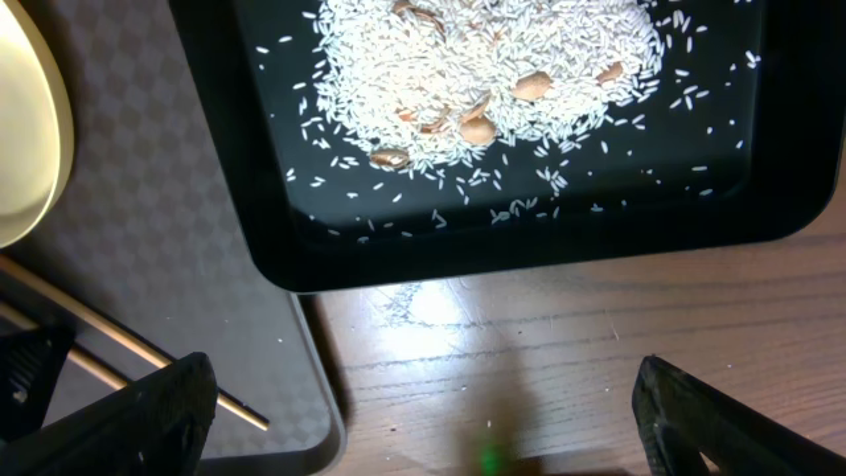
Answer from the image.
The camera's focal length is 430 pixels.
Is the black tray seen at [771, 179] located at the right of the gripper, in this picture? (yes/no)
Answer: yes
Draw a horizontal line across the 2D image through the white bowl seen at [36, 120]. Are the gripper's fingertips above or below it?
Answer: below
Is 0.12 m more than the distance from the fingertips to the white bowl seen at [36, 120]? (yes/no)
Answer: no
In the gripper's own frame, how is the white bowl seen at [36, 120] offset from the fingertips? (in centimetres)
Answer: 22.1 cm left, 3.0 cm up, 17.6 cm forward
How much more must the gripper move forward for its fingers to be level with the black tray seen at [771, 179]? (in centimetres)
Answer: about 13.1 cm
